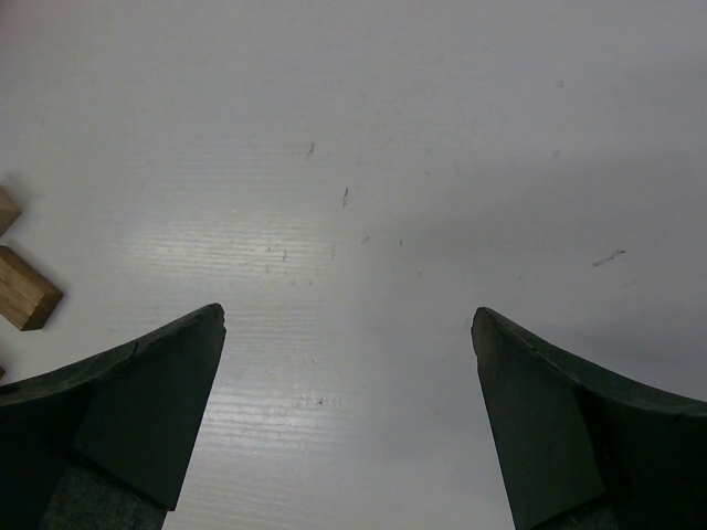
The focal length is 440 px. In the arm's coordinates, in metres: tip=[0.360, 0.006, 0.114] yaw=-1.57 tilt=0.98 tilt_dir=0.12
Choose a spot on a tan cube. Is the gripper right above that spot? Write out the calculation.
Tan cube: pixel (30, 297)
Spot straight below the gripper: (386, 310)
Gap right in the image ≈ -0.224 m
Gap up in the image ≈ 0.006 m
Image right, in the arm's axes = (cos(yaw), sin(yaw)) = (cos(-1.57), sin(-1.57)) = (0.001, -1.000)
Image up, in the arm's axes = (-sin(yaw), cos(yaw)) = (1.000, 0.001)
Move = gap right × image right + gap up × image up = -0.224 × (0.001, -1.000) + 0.006 × (1.000, 0.001) = (0.006, 0.224) m
Goal = tip + move = (0.360, 0.006) + (0.006, 0.224) = (0.366, 0.230) m
Distance to move = √(0.006² + 0.224²) = 0.224 m
Lined up (within 0.02 m)? 0.224 ≥ 0.02, so no
